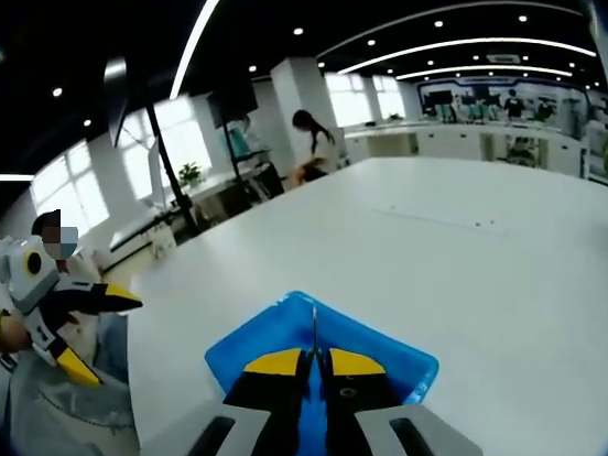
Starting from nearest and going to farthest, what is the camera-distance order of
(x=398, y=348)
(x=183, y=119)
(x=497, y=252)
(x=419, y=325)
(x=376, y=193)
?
(x=398, y=348), (x=419, y=325), (x=497, y=252), (x=376, y=193), (x=183, y=119)

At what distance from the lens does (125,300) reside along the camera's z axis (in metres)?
0.19

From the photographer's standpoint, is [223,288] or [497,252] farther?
[223,288]

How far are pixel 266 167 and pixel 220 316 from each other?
6.798 feet

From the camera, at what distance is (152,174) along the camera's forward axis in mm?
774

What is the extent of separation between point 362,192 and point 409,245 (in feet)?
1.08

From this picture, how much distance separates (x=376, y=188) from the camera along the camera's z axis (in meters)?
0.66

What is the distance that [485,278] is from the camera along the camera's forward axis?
23.0cm

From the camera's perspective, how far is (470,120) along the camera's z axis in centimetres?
363.5

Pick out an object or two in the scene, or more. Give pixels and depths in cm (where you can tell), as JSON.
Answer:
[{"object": "container", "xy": [398, 364], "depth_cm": 14.7}, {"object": "tweezers", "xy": [314, 335]}]

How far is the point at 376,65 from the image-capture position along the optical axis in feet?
14.92

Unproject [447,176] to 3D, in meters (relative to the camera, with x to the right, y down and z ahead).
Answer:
(0.445, -0.165, 0.615)

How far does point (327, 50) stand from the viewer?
3348mm

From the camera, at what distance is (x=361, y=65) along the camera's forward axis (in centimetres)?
438.3

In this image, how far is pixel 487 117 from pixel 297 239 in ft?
17.26

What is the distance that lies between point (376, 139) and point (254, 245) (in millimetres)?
2962

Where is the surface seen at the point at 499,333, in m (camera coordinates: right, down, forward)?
(0.198, 0.105, 0.156)

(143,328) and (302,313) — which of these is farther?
(143,328)
